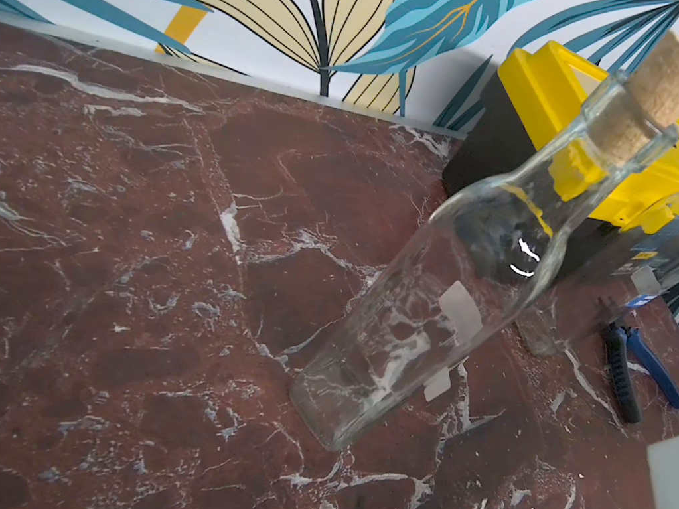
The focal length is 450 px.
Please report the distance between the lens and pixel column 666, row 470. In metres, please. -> 0.117 metres
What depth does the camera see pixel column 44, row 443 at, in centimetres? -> 25.2 centimetres
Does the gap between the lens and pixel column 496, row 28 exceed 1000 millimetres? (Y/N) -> N
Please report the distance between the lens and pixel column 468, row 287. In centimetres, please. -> 17.6 centimetres
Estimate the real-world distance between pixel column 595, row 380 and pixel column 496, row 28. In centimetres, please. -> 40.7 centimetres
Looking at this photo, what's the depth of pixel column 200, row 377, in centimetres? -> 29.7 centimetres
